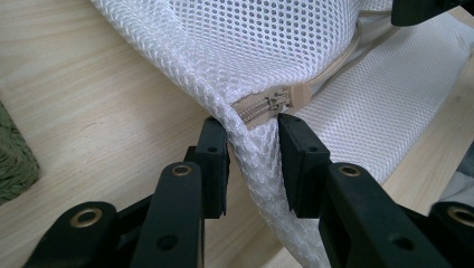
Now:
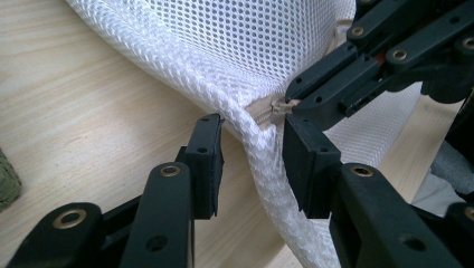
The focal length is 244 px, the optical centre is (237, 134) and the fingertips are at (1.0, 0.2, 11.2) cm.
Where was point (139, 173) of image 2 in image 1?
[153, 161]
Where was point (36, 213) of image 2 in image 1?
[53, 197]
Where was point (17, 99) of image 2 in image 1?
[35, 83]
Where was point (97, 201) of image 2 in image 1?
[113, 187]
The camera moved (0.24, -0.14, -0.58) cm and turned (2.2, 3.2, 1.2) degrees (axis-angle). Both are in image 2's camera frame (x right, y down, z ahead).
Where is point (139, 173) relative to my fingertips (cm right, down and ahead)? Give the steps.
Same point in image 1: (153, 161)
Lens distortion: small
Without the rotation = (153, 161) rotated by (-2.2, -3.2, -1.2) degrees = (138, 173)
Parallax in x = 138 - 139 = -1 px, too small to triangulate
Depth by eye ≈ 14.2 cm
Right of the camera = (x - centre x) × depth / focal length = (139 - 237) × 14.2 / 244 = -5.7 cm
Down from the camera = (y - centre y) × depth / focal length = (173 - 134) × 14.2 / 244 = 2.3 cm
From the fingertips = (right, down, depth) - fingertips = (-5.7, 2.3, 14.2) - (1.0, 0.2, 11.2) = (-6.7, 2.1, 3.0) cm
Is that point where the fingertips would close? no
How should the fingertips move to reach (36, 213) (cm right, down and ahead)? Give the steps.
Same point in image 1: (53, 197)
Lens distortion: small
Without the rotation = (53, 197) rotated by (-2.2, -3.2, -1.2) degrees = (30, 214)
Parallax in x = 30 - 36 = -6 px, too small to triangulate
Depth by eye ≈ 11.8 cm
Right of the camera = (x - centre x) × depth / focal length = (36 - 237) × 11.8 / 244 = -9.7 cm
Down from the camera = (y - centre y) × depth / focal length = (213 - 134) × 11.8 / 244 = 3.8 cm
From the fingertips = (right, down, depth) - fingertips = (-9.7, 3.8, 11.8) - (1.0, 0.2, 11.2) = (-10.7, 3.6, 0.6) cm
Is that point where the fingertips would close? no
